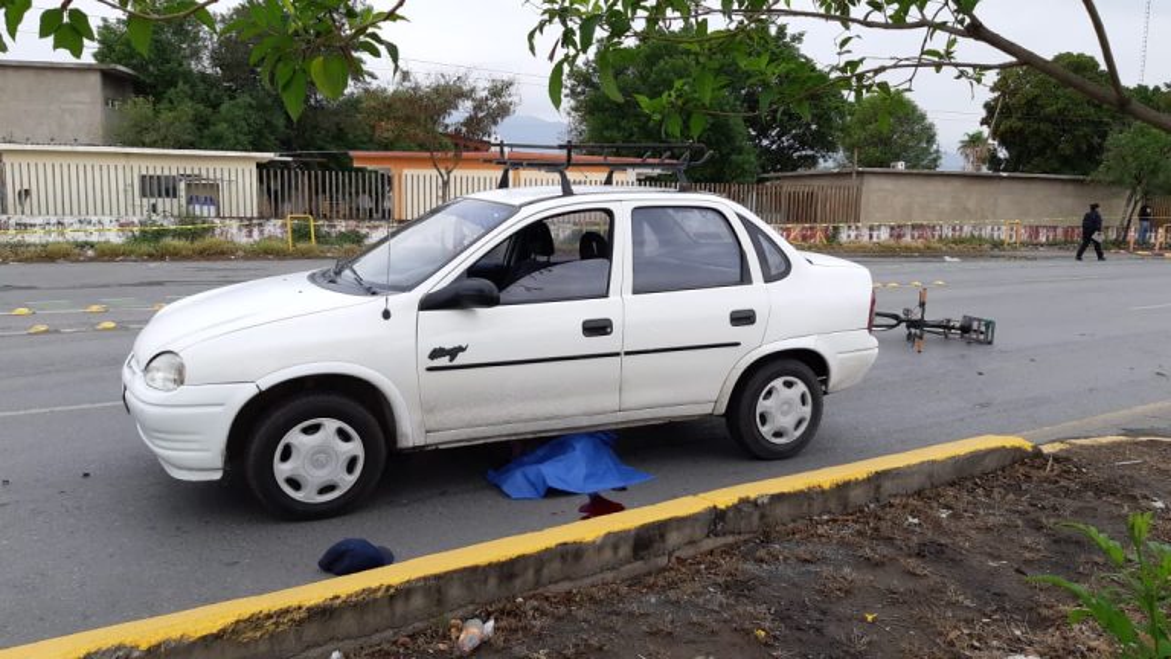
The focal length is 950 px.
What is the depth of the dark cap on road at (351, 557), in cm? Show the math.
Edge pixels: (318, 567), (391, 550)
True size ≈ 32.7 cm
Apparent size = √((391 − 318)² + (567 − 550)²) = 75 px
Depth = focal length × true size / apparent size = 950 × 32.7 / 75 = 414.2 cm
